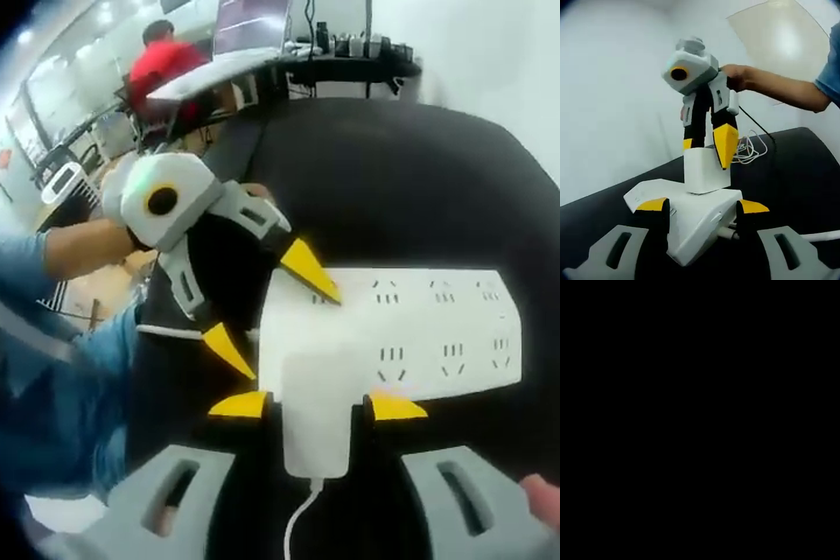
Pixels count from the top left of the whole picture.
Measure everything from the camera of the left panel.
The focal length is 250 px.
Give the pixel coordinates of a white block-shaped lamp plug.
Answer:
(316,403)

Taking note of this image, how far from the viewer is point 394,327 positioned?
15.3cm

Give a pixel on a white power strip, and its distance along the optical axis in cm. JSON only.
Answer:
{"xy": [433, 327], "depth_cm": 14.6}

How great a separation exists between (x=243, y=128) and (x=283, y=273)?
1.168ft

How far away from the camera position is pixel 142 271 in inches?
49.74

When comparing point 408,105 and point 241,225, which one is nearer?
point 241,225

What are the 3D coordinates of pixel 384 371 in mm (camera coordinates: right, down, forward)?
(65, 59, 140)

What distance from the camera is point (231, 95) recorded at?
1.619 metres

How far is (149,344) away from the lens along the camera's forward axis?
21.1 centimetres

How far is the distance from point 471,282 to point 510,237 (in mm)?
121

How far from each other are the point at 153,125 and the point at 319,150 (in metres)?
1.466

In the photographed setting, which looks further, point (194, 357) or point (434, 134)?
point (434, 134)

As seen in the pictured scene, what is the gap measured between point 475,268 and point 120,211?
12.51 inches

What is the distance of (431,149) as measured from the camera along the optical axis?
287 millimetres

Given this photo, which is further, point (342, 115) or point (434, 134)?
point (342, 115)

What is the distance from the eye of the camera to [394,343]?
14.7 cm

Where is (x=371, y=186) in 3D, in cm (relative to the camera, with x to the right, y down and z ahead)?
(10.4, -11.1, 26.0)

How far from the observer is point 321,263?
21.8 cm

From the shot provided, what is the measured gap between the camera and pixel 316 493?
12.0 cm
